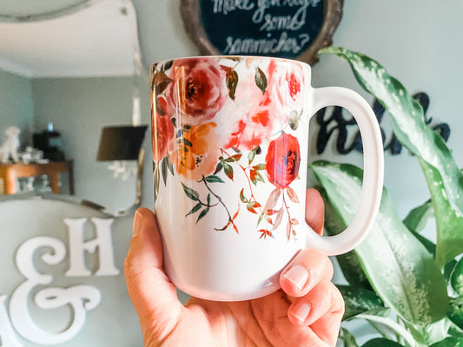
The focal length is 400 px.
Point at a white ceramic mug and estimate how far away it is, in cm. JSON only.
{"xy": [244, 171], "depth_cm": 19.8}
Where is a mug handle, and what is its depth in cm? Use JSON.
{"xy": [368, 172], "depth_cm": 23.7}
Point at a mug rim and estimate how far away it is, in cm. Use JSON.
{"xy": [232, 56], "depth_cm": 19.1}
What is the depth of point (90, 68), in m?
0.350
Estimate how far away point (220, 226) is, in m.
0.201
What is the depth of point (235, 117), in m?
0.194
